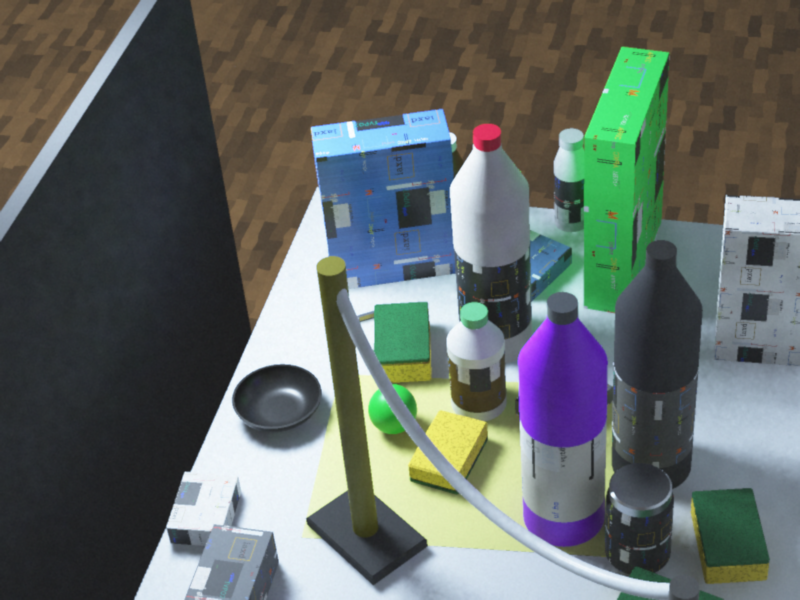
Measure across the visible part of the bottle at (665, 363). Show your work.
True size ≈ 8.5 cm
Edge pixels: (614, 360), (698, 366)
Size in the image = √((698 − 614)² + (366 − 360)²) = 84 px
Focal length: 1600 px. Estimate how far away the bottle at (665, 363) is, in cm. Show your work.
Distance = focal length × true size ÷ size in the image = 1600 × 8.5 ÷ 84 = 161.9 cm
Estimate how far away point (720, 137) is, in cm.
343.4
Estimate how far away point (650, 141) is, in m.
1.88
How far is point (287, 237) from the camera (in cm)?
328.9
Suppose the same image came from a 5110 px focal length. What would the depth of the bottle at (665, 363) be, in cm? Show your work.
Distance = focal length × true size ÷ size in the image = 5110 × 8.5 ÷ 84 = 517.1 cm
